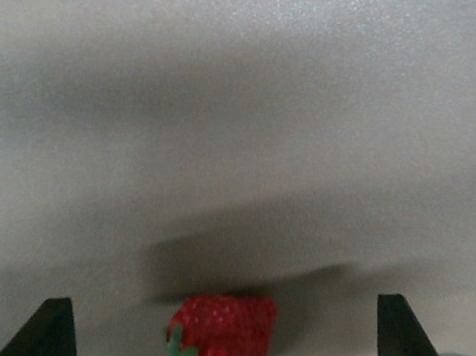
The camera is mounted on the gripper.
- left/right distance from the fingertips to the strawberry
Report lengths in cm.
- 0.1 cm to the left, more or less.
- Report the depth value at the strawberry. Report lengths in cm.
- Approximately 15.2 cm.
